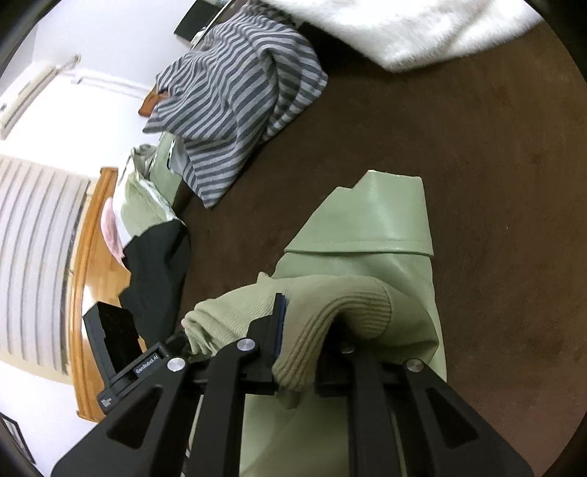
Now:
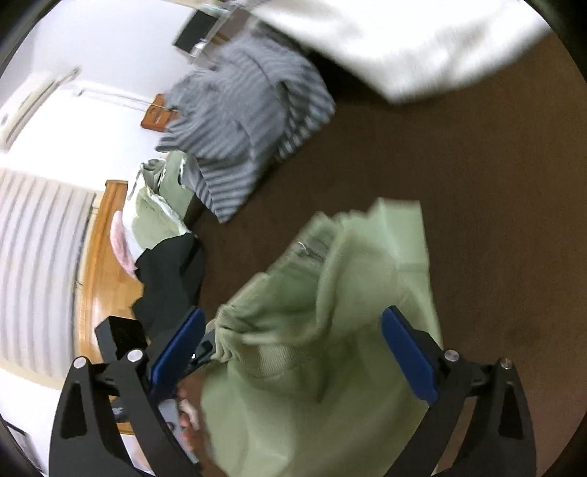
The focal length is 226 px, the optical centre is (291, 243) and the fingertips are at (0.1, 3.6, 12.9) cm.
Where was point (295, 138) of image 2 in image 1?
[284, 114]
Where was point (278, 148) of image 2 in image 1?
[266, 126]
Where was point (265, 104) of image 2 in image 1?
[252, 78]
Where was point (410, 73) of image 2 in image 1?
[409, 40]
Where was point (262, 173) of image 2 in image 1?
[249, 154]
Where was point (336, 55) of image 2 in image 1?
[328, 25]
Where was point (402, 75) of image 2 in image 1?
[400, 42]
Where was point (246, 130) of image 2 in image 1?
[232, 108]
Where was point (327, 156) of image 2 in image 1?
[317, 132]
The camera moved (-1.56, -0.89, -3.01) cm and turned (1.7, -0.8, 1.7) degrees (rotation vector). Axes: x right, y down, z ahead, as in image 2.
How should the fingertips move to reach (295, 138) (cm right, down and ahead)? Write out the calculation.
Match in image 1: (284, 114)
Lens distortion: too large to triangulate
Depth by eye ~ 28.1 cm
Right of the camera ~ 0.6 cm
Down from the camera ~ -14.2 cm
From the fingertips = (right, down, depth) - fingertips = (0.6, -14.2, 28.1) - (0.1, 3.6, 12.9) = (0.5, -17.8, 15.2) cm
Would the fingertips close on that exact spot? no
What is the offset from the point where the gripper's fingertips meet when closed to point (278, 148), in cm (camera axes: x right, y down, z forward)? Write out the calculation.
Match in image 1: (266, 126)
Lens distortion: too large to triangulate
Depth by eye ~ 29.9 cm
Right of the camera ~ -1.8 cm
Down from the camera ~ -13.5 cm
From the fingertips = (right, down, depth) - fingertips = (-1.8, -13.5, 29.9) - (0.1, 3.6, 12.9) = (-1.9, -17.1, 17.0) cm
Would the fingertips close on that exact spot? no
